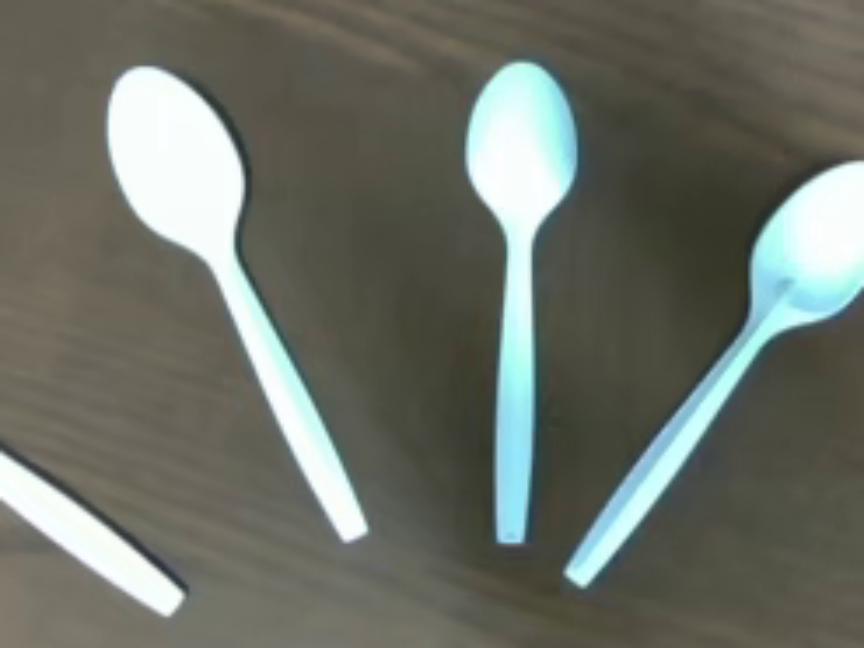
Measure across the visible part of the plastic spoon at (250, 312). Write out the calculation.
True size ≈ 16.9 cm
Endpoints: (130, 70), (361, 534)
Size in the image = sqrt((361 - 130)^2 + (534 - 70)^2) = 518 px
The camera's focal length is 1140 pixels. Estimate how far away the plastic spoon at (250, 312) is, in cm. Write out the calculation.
Depth = focal length * true size / size in the image = 1140 * 16.9 / 518 = 37.2 cm
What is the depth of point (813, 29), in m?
0.410
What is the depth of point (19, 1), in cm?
39.0
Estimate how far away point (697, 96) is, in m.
0.398
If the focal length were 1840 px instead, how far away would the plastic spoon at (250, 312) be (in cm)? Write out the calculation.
Depth = focal length * true size / size in the image = 1840 * 16.9 / 518 = 60.0 cm
